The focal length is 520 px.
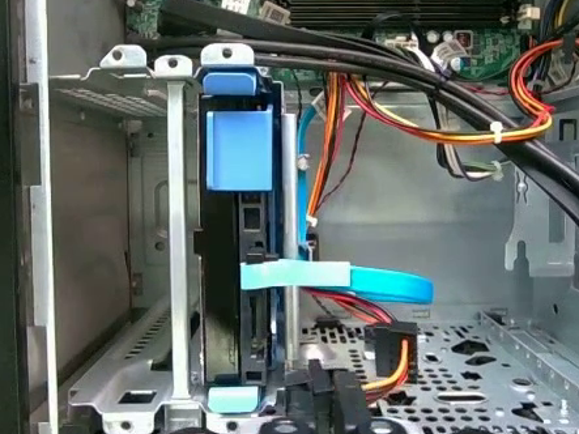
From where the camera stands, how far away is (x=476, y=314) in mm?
335

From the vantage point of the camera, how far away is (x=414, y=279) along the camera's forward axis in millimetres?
174

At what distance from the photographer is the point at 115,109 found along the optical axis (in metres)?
0.262

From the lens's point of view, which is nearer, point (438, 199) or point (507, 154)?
point (507, 154)

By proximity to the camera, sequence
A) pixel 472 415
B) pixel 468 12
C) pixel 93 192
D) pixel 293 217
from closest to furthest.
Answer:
pixel 293 217 < pixel 472 415 < pixel 93 192 < pixel 468 12

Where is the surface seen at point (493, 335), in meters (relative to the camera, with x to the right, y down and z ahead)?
(0.117, 0.068, 0.300)

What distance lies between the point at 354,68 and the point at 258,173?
10.0cm

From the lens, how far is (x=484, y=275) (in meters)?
0.333

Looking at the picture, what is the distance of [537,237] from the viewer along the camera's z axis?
0.892 feet

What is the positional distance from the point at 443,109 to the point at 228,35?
0.369ft

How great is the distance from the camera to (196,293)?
18.2cm

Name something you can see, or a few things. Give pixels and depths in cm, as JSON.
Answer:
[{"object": "disk", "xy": [231, 259], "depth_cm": 17.8}, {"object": "metal drive cage", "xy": [156, 259], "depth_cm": 33.0}]

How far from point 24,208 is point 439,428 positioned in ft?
0.546

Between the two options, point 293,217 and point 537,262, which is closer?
point 293,217

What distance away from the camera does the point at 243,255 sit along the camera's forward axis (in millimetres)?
178

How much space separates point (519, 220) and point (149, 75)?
7.89 inches

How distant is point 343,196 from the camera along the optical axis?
0.329 meters

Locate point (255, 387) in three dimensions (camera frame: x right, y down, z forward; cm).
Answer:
(-1.1, 5.7, 17.5)
